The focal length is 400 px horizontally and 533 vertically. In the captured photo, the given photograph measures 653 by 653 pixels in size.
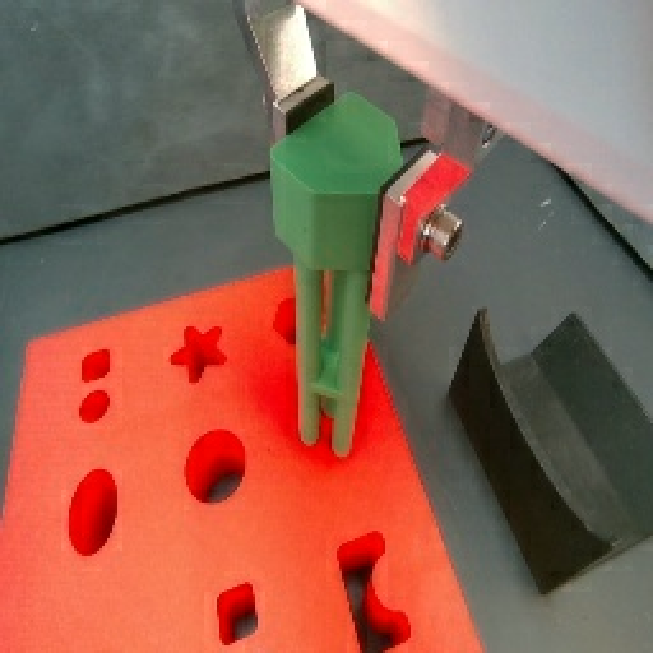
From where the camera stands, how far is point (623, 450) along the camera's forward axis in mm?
272

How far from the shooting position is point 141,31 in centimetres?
39.8

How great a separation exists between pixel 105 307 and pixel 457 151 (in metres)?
0.342

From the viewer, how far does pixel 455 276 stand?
1.239 ft

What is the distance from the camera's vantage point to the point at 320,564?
0.210 metres

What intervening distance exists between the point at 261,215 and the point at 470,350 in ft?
0.789

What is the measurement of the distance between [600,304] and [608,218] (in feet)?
0.310

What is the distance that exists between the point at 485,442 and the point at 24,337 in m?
0.381

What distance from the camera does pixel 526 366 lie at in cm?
32.1

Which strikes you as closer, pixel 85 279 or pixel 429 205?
pixel 429 205

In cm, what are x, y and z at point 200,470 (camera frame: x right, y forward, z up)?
(-7.6, 25.4, -6.8)

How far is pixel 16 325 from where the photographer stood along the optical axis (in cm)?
34.8

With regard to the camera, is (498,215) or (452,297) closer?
(452,297)

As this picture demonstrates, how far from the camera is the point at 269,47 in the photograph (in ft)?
0.397

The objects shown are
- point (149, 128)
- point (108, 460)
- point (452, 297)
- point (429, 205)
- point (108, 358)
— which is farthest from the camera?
point (149, 128)

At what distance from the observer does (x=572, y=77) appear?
2.47 inches

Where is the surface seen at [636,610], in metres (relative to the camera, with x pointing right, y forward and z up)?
(0.195, 0.244, -0.130)

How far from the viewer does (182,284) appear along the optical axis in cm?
37.3

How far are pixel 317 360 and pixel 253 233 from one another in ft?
0.811

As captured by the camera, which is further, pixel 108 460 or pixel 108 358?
pixel 108 358

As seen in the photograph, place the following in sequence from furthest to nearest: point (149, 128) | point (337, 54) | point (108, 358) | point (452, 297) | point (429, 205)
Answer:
point (337, 54) > point (149, 128) > point (452, 297) > point (108, 358) > point (429, 205)

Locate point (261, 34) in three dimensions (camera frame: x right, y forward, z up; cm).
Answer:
(-1.7, 11.8, 6.6)

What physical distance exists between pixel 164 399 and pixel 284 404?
77mm
